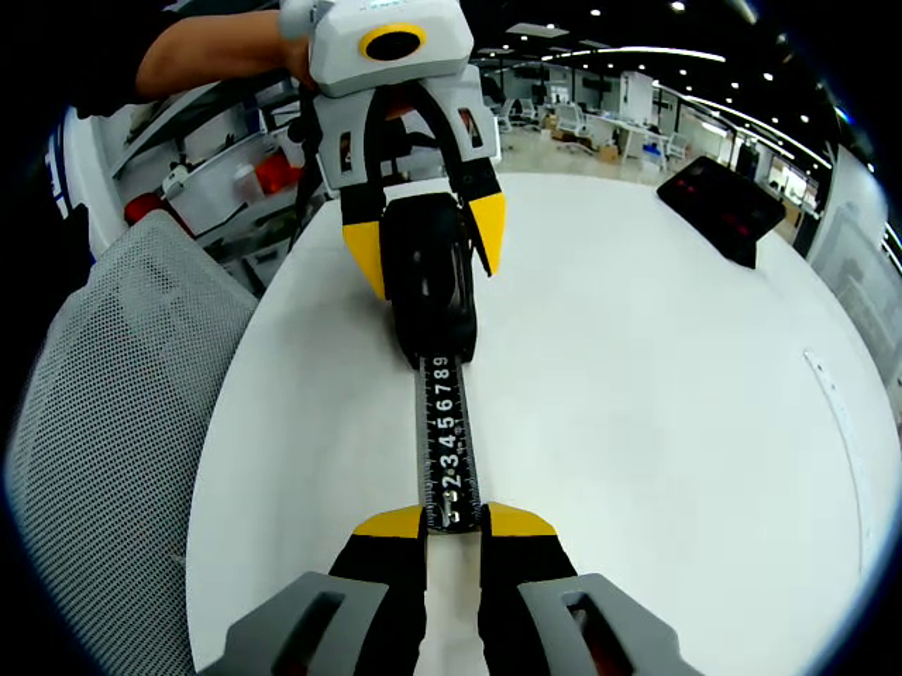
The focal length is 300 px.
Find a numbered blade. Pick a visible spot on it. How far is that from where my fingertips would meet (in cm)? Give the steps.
Where the fingertips would meet: pixel (463, 494), depth ≈ 12.5 cm
Numbered blade: pixel (448, 486), depth ≈ 12.1 cm
Ahead = object depth − fingertip depth = 12.1 − 12.5 = -0.4 cm
Right of the fingertips ≈ -0.7 cm
Down from the fingertips ≈ -0.6 cm
Distance = √(ahead² + right² + down²) = √((-0.4)² + (-0.7)² + (-0.6)²) = 1.0 cm
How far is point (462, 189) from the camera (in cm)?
14.6
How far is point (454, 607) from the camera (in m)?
0.097
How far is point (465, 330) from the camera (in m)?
0.162
